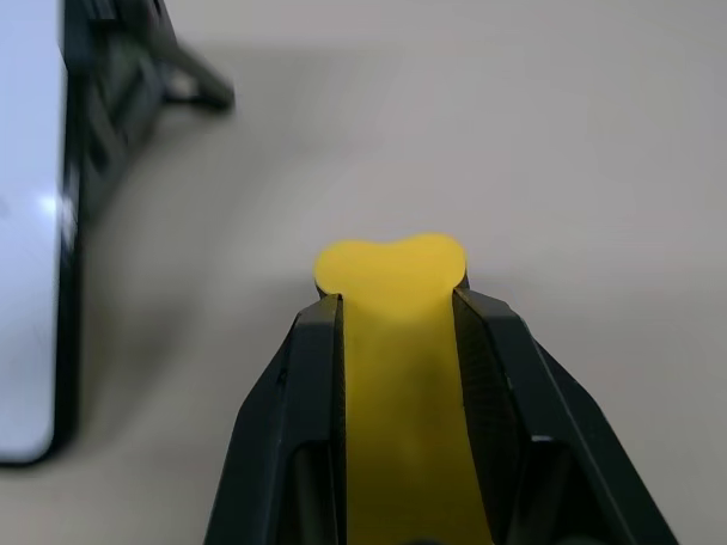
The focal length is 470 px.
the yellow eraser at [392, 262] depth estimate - 10.7 cm
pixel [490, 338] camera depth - 7.4 cm
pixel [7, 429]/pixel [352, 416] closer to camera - pixel [352, 416]
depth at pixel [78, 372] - 12.4 cm
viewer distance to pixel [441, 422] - 9.1 cm
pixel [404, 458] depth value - 8.8 cm
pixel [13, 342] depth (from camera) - 12.2 cm
